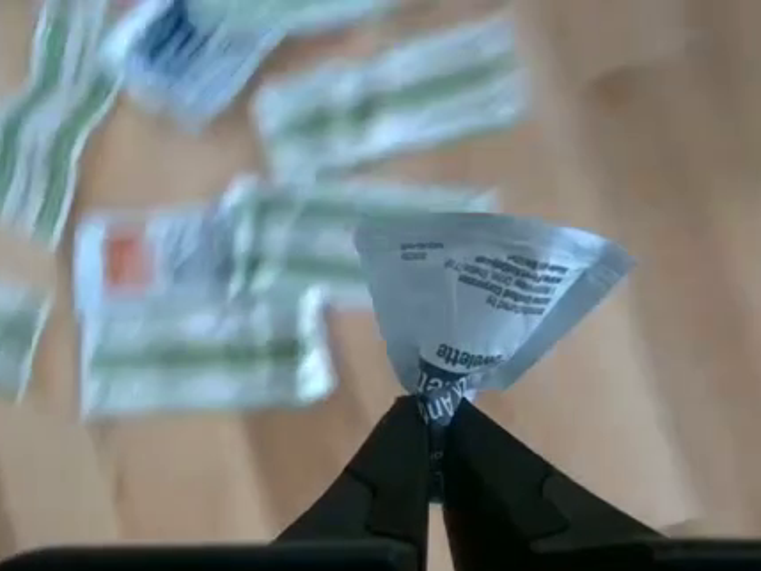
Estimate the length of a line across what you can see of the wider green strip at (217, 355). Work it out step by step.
Actual size: about 7.3 cm
Edge pixels: (91, 360), (302, 352)
Size in pixels = sqrt((302 - 91)^2 + (360 - 352)^2) = 211 px
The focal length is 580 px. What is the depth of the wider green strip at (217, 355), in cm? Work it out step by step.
Depth = focal length * actual size / size in pixels = 580 * 7.3 / 211 = 20.1 cm
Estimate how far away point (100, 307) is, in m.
0.194
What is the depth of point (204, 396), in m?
0.189
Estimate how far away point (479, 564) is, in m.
0.073
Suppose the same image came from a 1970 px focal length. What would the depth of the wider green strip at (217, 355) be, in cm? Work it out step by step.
Depth = focal length * actual size / size in pixels = 1970 * 7.3 / 211 = 68.2 cm
